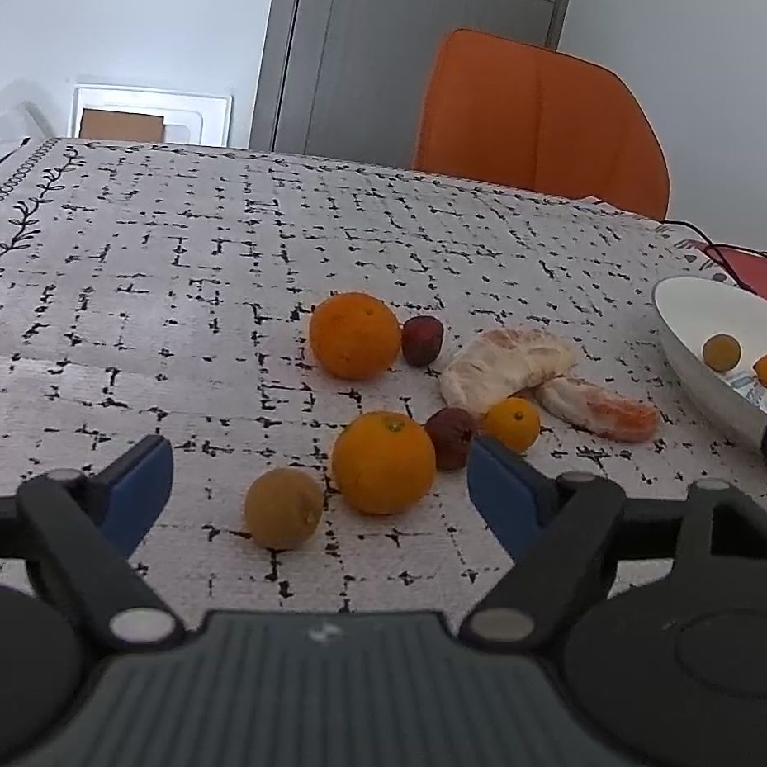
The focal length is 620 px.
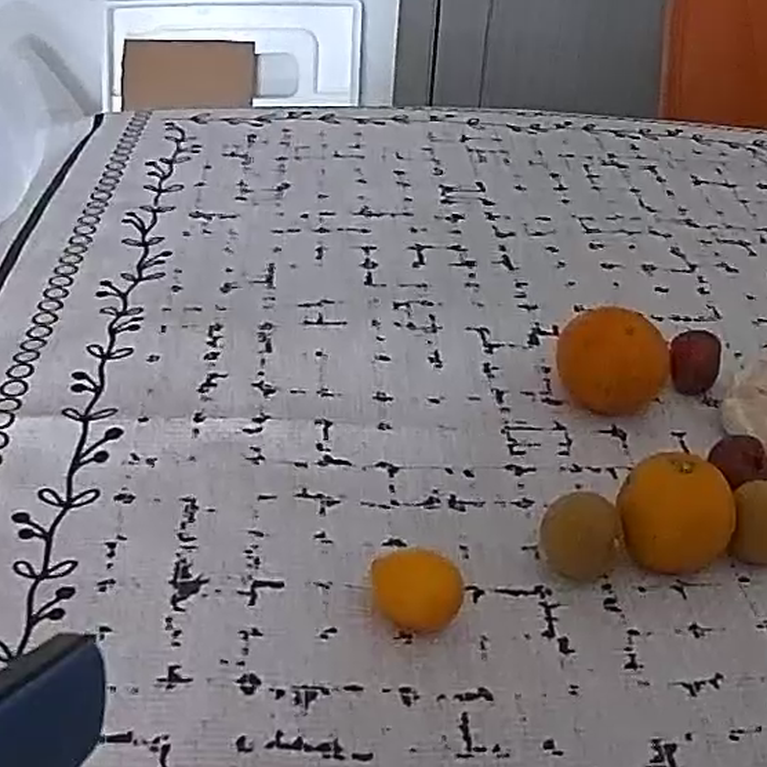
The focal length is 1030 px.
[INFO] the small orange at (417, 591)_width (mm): 26
